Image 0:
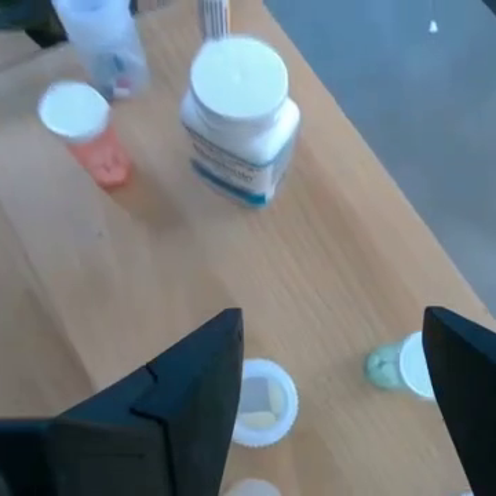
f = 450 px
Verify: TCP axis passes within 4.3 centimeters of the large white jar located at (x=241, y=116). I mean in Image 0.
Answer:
no
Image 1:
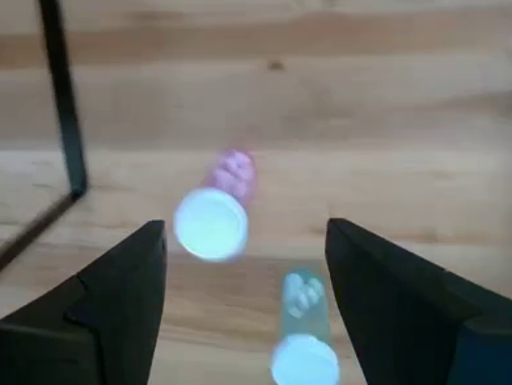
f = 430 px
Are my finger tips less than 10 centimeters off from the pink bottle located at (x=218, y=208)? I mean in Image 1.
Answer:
yes
